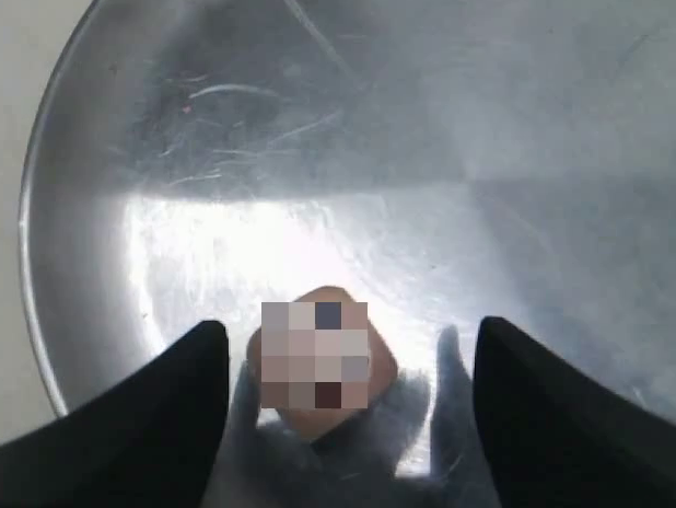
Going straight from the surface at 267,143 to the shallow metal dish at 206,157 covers 1.9 centimeters.
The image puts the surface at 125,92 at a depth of 16.8 centimeters.
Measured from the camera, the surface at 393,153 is 16.4 centimeters away.
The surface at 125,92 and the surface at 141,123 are 1.2 centimeters apart.
